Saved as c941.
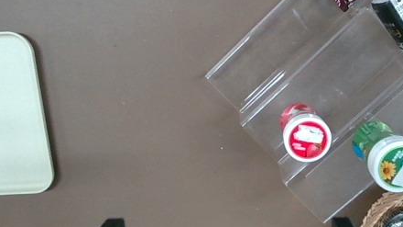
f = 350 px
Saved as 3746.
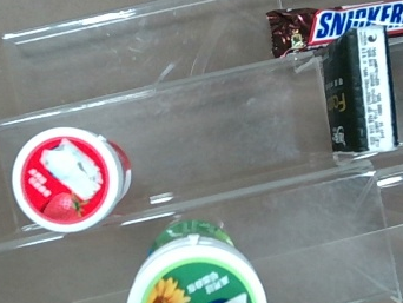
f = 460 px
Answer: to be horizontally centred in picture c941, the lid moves left.
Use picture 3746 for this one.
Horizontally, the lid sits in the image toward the left.
